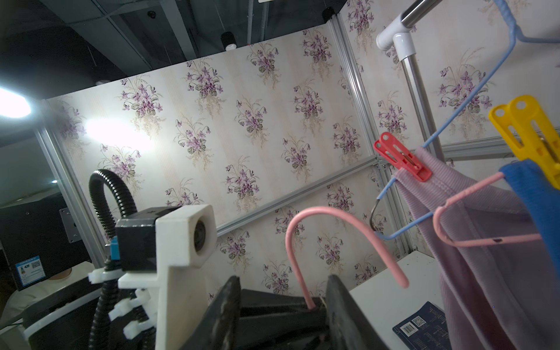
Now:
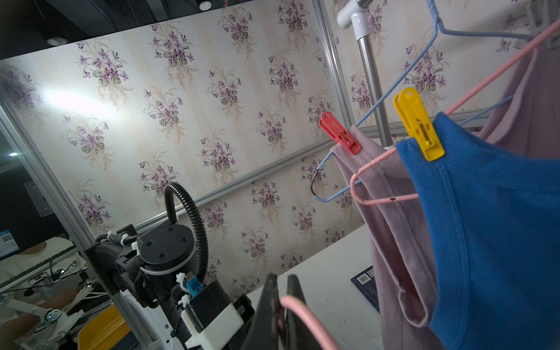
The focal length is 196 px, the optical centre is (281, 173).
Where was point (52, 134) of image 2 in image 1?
[90, 162]
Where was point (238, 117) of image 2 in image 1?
[263, 145]
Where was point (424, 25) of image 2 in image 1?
[461, 48]
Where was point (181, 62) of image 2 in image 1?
[211, 94]
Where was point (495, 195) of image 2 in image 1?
out of view
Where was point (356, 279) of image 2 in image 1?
[399, 329]
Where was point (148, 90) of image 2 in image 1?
[180, 120]
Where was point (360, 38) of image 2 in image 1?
[404, 59]
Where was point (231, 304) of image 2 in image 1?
moved
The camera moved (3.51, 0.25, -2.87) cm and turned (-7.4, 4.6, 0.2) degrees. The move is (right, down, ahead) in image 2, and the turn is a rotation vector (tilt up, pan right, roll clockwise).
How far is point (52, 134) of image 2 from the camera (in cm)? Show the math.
Same point in image 1: (90, 162)
Lens distortion: small
Corrected for the turn = (90, 162) rotated by (7.4, -4.6, -0.2) degrees = (53, 135)
Shift in x = 53 - 52 = 1 px, too small to triangulate
Estimated depth ≈ 58.2 cm
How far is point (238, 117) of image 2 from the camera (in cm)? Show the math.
Same point in image 1: (263, 145)
Lens distortion: small
Corrected for the turn = (263, 145) rotated by (7.4, -4.6, -0.2) degrees = (246, 118)
Shift in x = 246 - 238 = 8 px, too small to triangulate
Estimated depth ≈ 74.3 cm
